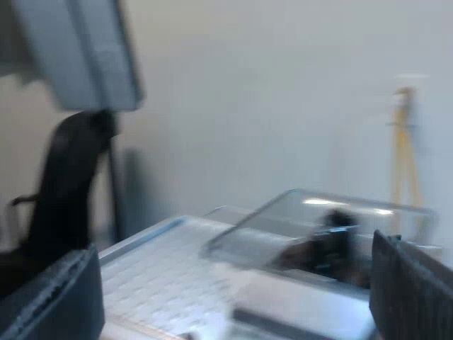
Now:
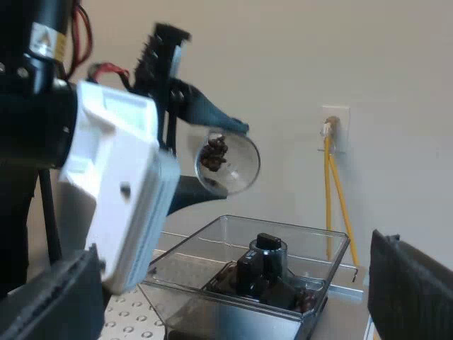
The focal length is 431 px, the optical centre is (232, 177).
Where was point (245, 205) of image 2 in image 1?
[306, 182]
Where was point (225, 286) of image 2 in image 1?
[295, 263]
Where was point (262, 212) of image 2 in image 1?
[324, 190]
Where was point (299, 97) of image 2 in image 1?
[367, 67]
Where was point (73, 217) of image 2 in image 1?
[136, 193]
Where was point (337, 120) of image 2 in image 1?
[411, 90]
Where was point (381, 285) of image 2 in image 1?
on the gripper
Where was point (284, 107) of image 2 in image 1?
[350, 78]
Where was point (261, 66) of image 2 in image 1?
[325, 36]
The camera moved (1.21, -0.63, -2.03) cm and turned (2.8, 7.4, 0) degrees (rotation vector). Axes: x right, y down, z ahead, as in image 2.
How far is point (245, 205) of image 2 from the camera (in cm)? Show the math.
Same point in image 1: (306, 182)
Lens distortion: small
Without the rotation = (306, 182) rotated by (-2.8, -7.4, 0) degrees = (250, 203)
Parallax in x = 250 - 245 = 5 px, too small to triangulate
Depth ≈ 126.8 cm
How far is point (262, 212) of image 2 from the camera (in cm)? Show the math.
Same point in image 1: (324, 190)
Lens distortion: small
Without the rotation = (324, 190) rotated by (-2.8, -7.4, 0) degrees = (267, 211)
Parallax in x = 267 - 262 = 5 px, too small to triangulate
Depth ≈ 125.5 cm
